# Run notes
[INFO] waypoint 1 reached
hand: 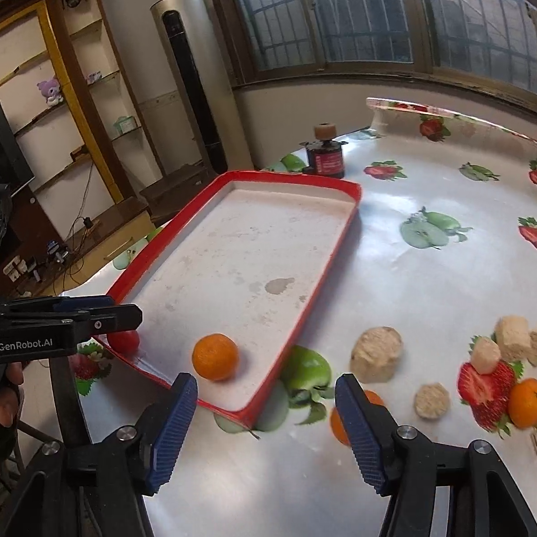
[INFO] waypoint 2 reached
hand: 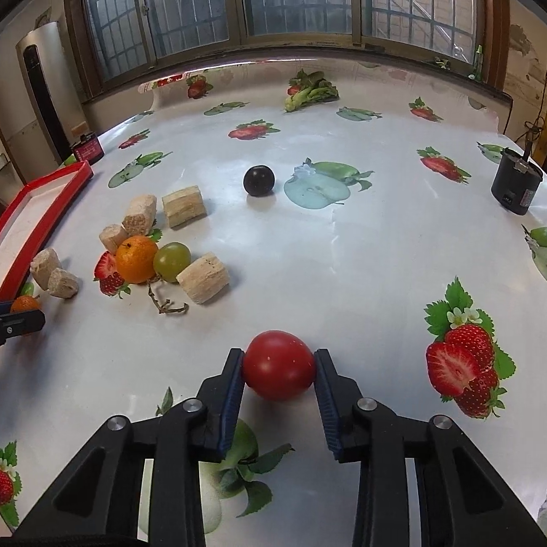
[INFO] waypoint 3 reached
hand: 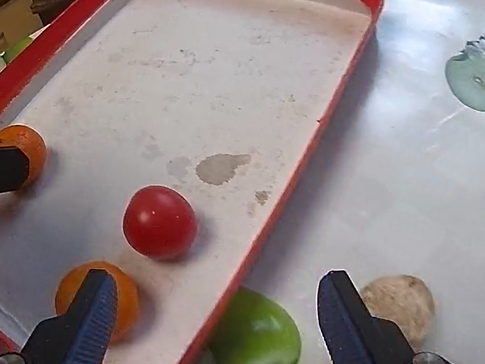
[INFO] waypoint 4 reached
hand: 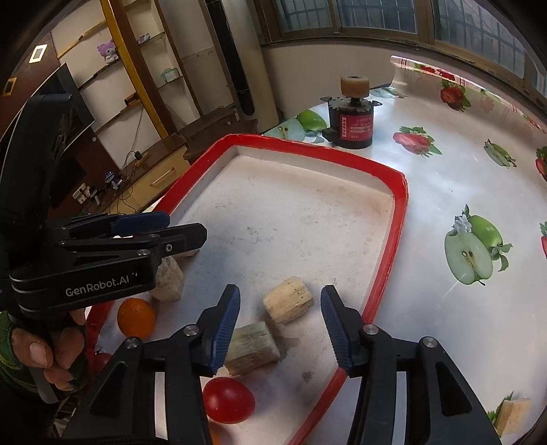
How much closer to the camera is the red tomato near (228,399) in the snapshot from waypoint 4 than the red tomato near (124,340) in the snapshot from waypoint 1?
14.1 centimeters
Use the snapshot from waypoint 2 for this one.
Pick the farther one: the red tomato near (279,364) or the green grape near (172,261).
the green grape
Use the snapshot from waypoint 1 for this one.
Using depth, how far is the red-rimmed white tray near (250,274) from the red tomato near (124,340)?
roughly 13.8 centimeters
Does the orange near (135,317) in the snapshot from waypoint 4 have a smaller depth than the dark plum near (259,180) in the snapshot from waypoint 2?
yes
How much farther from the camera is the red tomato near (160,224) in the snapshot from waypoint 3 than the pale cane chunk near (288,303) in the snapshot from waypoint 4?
6.1 centimeters
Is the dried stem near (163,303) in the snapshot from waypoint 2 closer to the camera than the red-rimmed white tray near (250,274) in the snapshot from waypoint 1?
yes
